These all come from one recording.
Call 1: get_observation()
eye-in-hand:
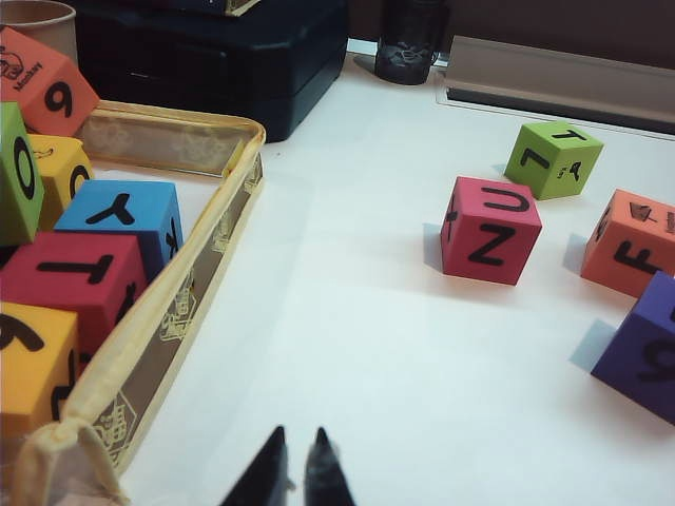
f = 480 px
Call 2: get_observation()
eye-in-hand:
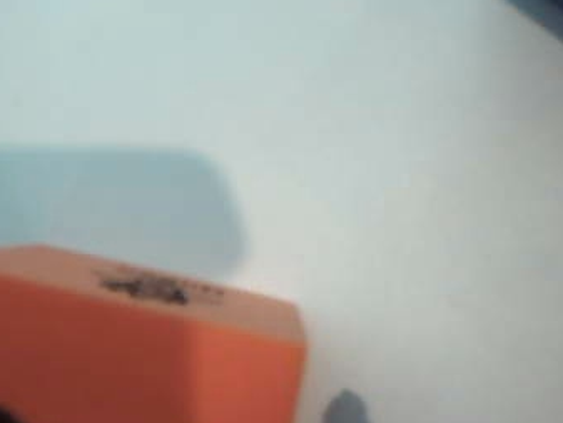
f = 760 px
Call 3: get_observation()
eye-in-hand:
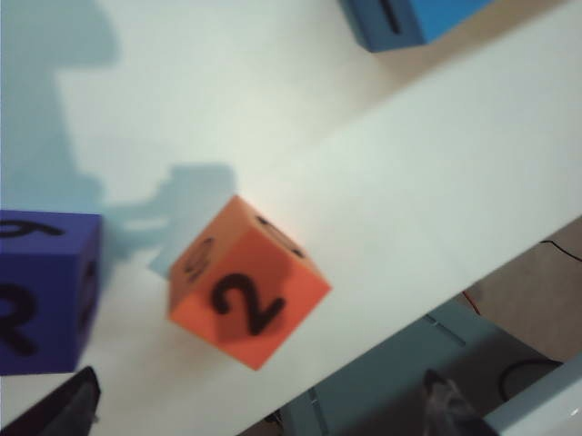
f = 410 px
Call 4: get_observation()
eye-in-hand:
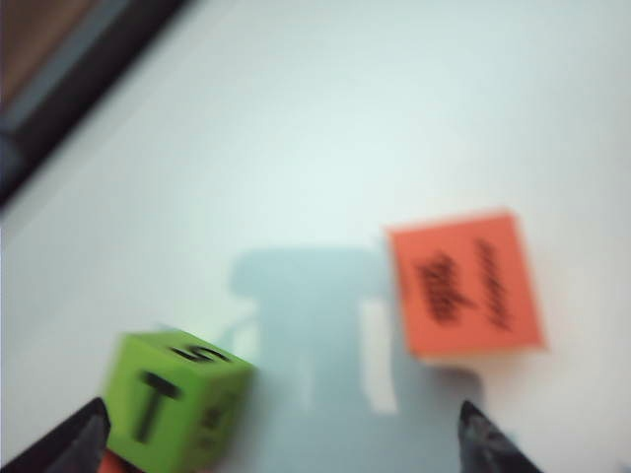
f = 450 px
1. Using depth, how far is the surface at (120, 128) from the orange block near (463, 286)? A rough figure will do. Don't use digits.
Twenty-four centimetres.
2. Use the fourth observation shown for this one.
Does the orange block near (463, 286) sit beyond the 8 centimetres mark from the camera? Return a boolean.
True
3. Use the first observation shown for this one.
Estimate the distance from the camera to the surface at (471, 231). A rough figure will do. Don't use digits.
Thirty-one centimetres.
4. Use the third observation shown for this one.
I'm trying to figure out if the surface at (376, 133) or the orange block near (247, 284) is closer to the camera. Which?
The orange block near (247, 284).
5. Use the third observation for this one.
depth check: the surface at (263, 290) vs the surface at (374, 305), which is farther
The surface at (374, 305).
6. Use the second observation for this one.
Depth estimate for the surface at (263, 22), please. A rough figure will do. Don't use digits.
Fifteen centimetres.
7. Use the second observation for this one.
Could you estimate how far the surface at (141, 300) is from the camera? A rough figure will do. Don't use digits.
Ten centimetres.
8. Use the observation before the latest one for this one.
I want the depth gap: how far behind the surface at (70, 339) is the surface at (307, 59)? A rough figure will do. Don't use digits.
Four centimetres.
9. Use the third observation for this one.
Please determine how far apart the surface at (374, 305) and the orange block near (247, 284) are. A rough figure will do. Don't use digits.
Eleven centimetres.
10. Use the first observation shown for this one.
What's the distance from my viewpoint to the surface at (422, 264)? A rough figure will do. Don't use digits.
Thirty-four centimetres.
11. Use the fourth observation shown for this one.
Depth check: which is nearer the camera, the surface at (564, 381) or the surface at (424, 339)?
The surface at (424, 339).
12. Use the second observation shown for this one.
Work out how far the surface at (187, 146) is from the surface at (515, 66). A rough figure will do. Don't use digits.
Six centimetres.
